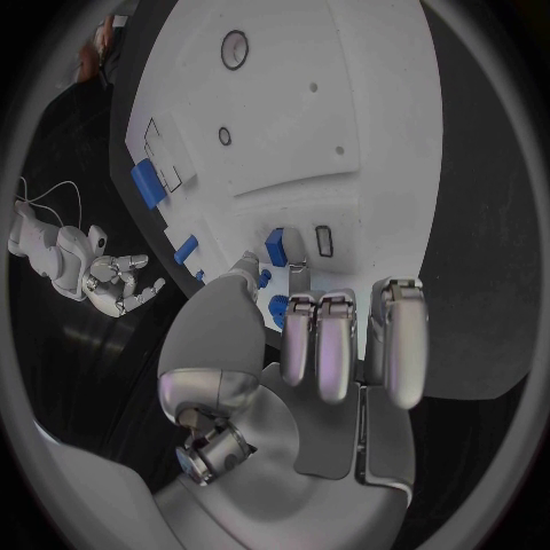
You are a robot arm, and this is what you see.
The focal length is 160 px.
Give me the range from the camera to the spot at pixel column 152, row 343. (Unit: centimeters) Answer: 107.6 centimeters
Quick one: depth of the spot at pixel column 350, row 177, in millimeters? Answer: 84 millimeters
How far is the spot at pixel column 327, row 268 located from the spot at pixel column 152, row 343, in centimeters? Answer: 156.5 centimeters
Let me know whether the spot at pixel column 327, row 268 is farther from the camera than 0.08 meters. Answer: yes
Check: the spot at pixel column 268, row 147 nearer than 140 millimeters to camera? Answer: yes
